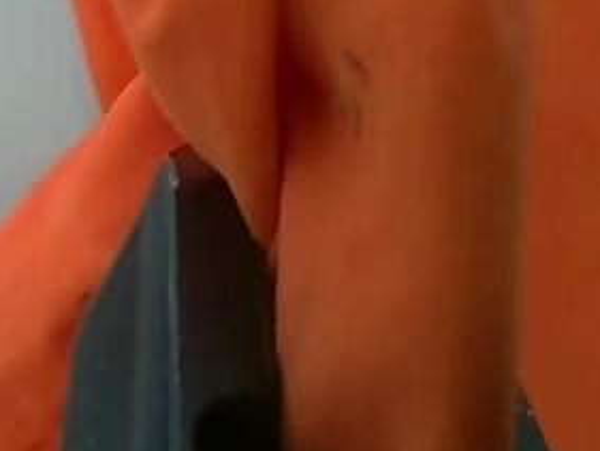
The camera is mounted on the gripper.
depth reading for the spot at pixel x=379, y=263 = 6.4 cm.
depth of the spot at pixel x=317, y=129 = 6.6 cm.
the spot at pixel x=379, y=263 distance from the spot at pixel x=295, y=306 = 0.7 cm.
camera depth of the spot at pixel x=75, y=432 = 6.5 cm.
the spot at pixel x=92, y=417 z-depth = 6.4 cm.
